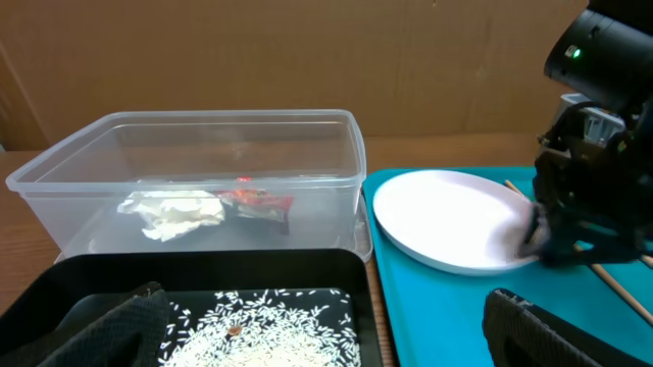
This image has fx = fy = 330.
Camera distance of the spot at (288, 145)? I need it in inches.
17.9
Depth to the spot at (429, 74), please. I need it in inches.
22.6
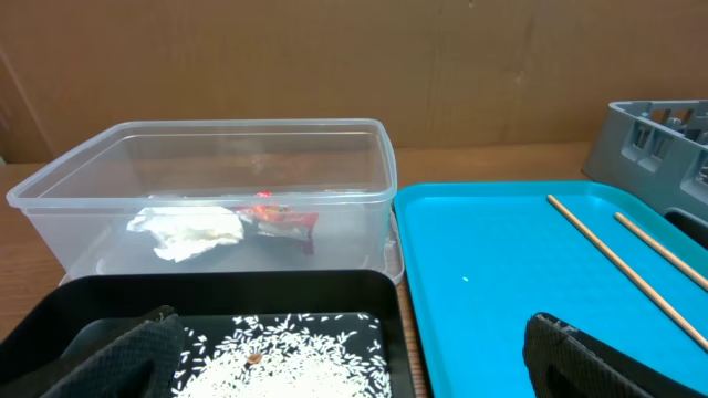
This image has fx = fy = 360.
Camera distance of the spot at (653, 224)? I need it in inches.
15.8
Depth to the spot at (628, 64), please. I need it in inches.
22.9
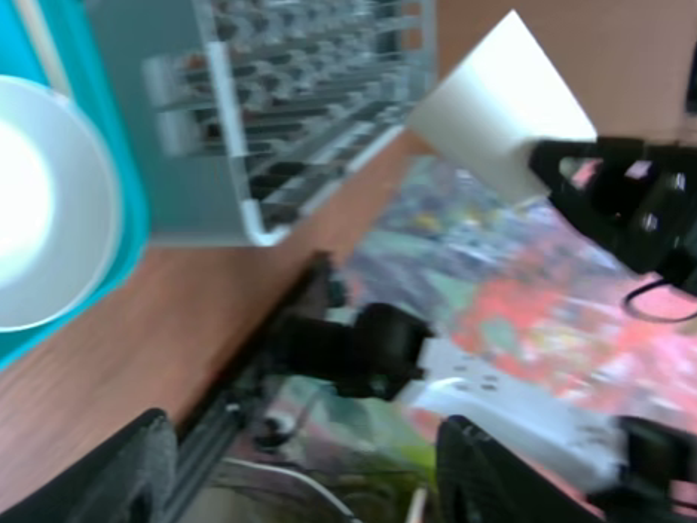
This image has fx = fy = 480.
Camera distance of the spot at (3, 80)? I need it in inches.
8.4
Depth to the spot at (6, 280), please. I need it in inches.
9.8
